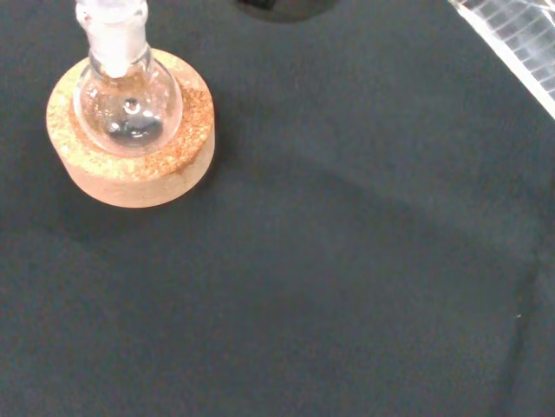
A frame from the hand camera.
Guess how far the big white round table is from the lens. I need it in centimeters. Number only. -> not visible
Point to the round-bottom flask. -> (x=127, y=103)
Would point (x=463, y=194) be farther from the viewpoint than point (x=509, y=382)? Reply YES or NO. -> YES
